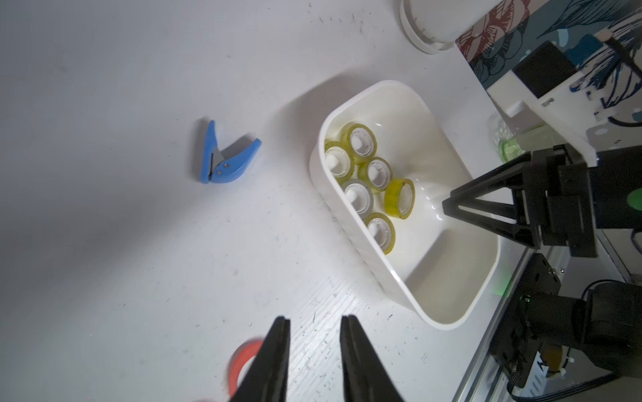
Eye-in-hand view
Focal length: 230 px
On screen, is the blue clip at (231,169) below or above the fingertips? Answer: above
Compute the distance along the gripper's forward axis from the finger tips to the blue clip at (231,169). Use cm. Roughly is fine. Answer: 15 cm
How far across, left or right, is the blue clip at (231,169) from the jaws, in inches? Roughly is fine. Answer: left by 3 in
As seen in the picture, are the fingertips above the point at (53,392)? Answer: yes
